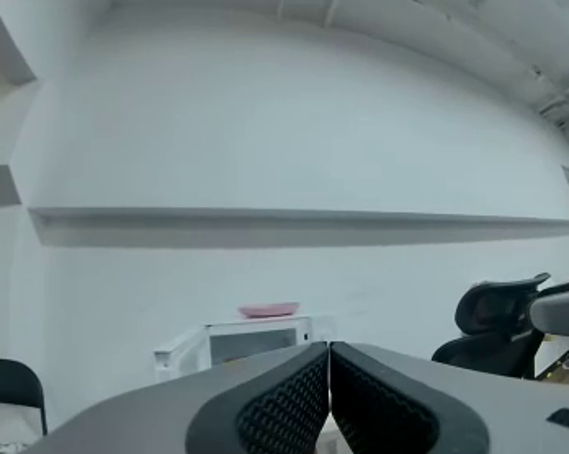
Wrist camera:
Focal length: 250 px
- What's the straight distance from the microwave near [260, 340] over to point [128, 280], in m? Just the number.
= 0.70
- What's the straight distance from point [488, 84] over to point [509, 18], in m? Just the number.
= 0.78
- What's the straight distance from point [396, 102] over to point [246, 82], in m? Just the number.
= 1.03
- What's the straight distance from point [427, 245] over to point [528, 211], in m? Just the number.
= 1.22
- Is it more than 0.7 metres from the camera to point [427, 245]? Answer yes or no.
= yes
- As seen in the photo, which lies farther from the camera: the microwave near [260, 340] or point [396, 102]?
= point [396, 102]
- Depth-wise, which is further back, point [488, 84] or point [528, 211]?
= point [488, 84]
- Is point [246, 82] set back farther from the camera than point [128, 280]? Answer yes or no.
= yes
